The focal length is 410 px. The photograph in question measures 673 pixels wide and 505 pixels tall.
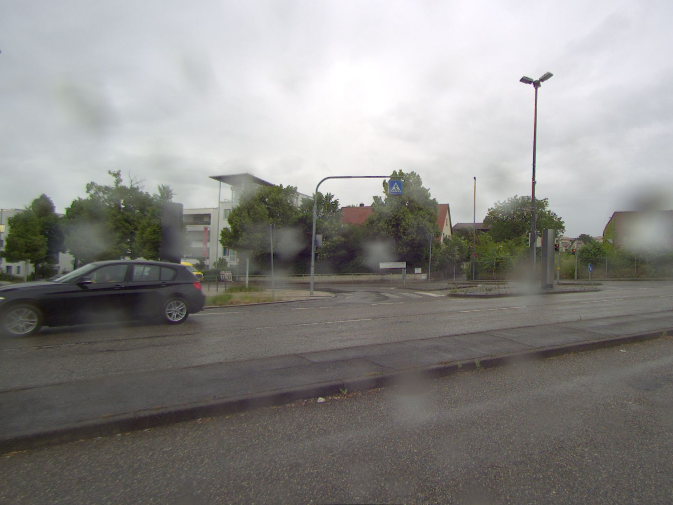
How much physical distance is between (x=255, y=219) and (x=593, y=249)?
31.5m

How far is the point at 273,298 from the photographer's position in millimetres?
15818

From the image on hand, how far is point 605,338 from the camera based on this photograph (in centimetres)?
693

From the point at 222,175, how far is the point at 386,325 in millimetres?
66294

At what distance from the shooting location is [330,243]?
47887 mm

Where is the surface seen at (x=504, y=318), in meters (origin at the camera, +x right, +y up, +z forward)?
(4.05, -1.52, 9.69)

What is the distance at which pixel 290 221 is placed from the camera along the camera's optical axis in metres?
48.9

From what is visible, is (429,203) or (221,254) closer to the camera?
(429,203)

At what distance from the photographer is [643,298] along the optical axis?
1464cm

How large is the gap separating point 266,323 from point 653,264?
40.9m

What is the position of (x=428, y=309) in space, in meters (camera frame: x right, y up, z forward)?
(2.59, -1.54, 11.49)

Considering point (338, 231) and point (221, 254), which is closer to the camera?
point (338, 231)

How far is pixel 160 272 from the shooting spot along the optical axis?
9.63 meters

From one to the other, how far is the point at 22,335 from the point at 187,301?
3001 mm

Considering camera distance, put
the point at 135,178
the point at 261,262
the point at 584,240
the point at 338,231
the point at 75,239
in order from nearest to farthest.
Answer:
the point at 75,239, the point at 584,240, the point at 338,231, the point at 261,262, the point at 135,178

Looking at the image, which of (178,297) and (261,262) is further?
(261,262)

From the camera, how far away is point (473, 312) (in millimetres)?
10752

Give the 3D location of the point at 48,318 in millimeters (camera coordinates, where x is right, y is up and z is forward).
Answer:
(-5417, -1201, 8219)

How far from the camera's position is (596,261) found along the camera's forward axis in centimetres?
3815

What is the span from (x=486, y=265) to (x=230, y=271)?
3333 centimetres

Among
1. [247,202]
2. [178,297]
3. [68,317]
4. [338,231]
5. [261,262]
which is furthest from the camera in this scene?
[261,262]

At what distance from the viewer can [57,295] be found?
27.4 feet

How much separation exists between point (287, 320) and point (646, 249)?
40613mm
